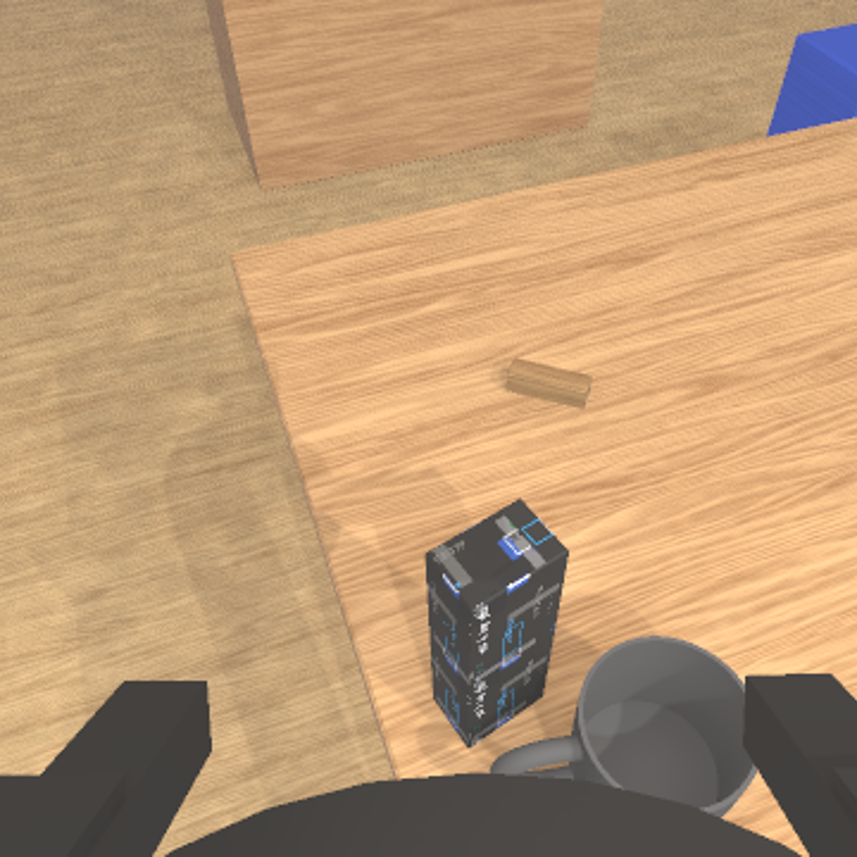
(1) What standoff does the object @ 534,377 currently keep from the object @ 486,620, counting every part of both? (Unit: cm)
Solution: 17
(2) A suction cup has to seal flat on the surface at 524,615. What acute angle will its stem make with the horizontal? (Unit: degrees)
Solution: 0
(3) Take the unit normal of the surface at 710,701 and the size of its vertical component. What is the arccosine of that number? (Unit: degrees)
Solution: 88
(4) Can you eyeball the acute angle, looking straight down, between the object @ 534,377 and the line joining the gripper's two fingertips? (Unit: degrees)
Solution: 19
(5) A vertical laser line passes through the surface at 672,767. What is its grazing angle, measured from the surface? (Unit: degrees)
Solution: 90
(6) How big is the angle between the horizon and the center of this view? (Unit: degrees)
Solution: 48
